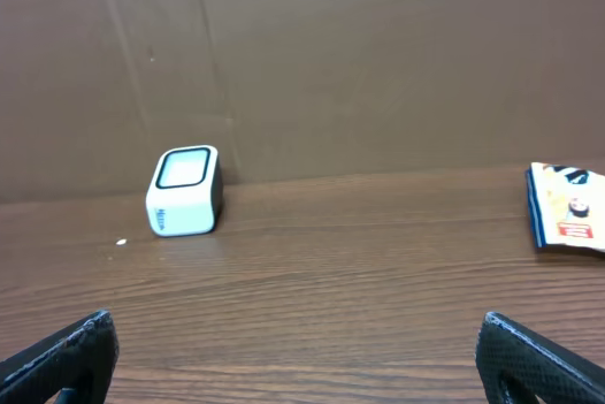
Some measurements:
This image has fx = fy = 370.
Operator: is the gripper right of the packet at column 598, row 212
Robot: No.
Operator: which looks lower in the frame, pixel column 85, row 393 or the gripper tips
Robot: Pixel column 85, row 393.
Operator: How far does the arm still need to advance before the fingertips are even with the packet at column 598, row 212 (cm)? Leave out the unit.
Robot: 26.1
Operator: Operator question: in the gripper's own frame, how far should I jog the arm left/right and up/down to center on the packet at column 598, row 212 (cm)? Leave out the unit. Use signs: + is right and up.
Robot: 30.4, -9.9
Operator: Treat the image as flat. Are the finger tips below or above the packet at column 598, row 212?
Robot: Below.
